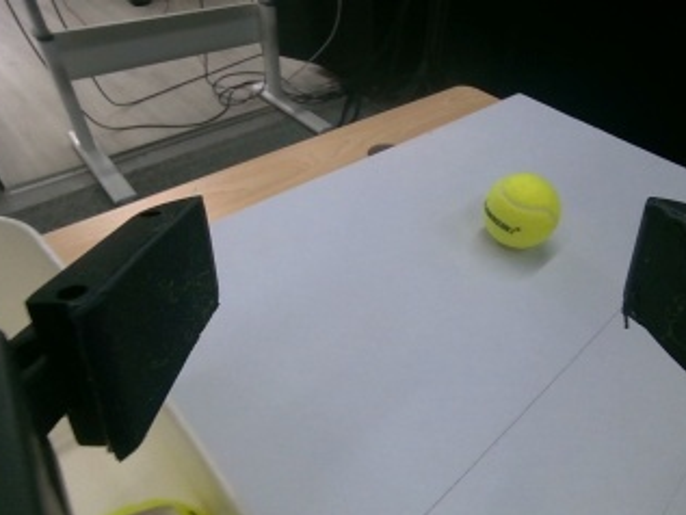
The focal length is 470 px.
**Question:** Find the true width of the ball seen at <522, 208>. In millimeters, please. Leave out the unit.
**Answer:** 61

